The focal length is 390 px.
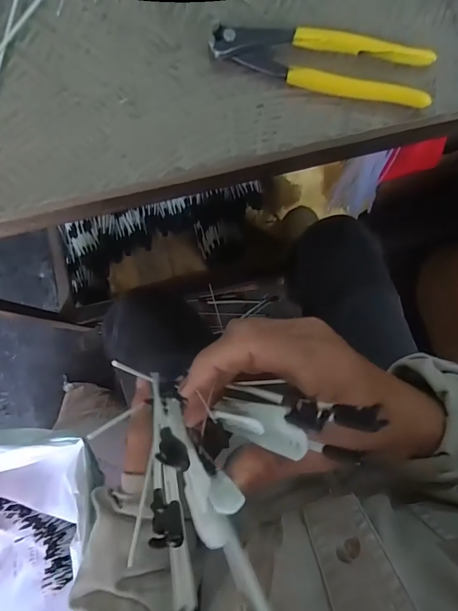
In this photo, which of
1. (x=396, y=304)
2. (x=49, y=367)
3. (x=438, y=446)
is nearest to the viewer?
(x=438, y=446)

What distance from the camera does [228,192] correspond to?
2.740 feet

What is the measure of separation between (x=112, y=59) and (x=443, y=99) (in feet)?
0.833

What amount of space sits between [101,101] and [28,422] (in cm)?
100.4

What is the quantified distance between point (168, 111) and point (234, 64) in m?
0.062

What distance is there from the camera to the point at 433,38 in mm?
303

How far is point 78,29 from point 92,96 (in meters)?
0.058

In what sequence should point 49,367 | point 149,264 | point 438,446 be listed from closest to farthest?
point 438,446
point 149,264
point 49,367

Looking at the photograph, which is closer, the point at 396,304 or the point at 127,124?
the point at 127,124

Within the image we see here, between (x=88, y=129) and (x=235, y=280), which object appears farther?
(x=235, y=280)

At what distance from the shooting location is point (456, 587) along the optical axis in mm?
170

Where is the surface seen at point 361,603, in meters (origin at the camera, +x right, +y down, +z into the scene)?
(0.058, 0.130, 0.169)

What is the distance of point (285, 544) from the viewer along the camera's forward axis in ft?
0.737

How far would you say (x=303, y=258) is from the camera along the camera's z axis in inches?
20.96

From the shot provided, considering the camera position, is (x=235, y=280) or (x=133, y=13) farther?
(x=235, y=280)

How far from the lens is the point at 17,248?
1.089m

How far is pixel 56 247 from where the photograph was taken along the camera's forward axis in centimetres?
96.6

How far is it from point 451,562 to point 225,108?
0.309 meters

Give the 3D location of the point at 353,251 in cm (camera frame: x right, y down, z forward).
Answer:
(16.0, -6.9, 49.8)

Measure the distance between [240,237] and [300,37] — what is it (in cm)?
64.5

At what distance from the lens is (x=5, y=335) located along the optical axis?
42.30 inches

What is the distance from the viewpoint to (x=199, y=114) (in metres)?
0.288

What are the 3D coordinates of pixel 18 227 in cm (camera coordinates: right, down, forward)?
(-17.5, -6.5, 32.3)
